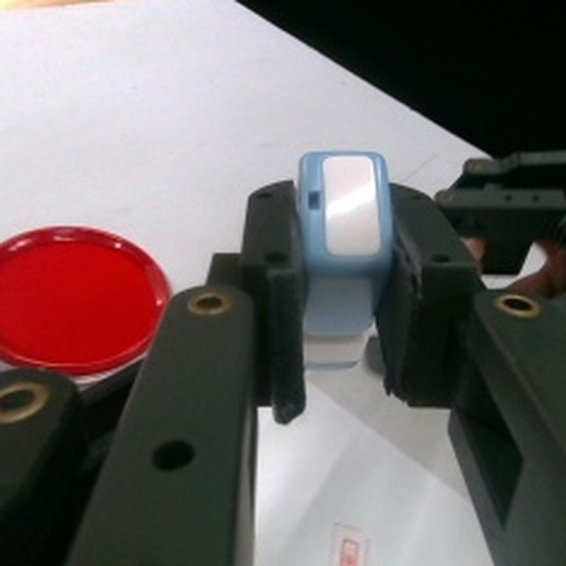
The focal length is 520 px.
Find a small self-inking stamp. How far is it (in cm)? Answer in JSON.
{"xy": [345, 220], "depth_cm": 9.9}
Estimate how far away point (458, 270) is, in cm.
8.3
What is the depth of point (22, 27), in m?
0.364
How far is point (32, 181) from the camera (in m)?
0.263
